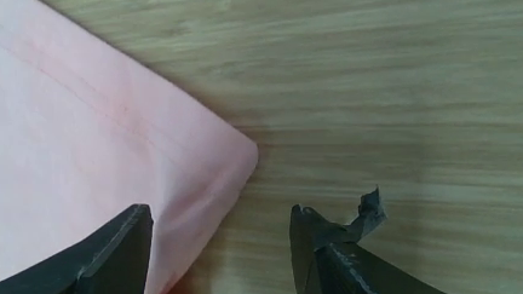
How far am I from the pink cloth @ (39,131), measured at the fingertips, in centimetres? Answer in a sentence.

Measured from the fingertips, the pink cloth is 10.1 centimeters away.

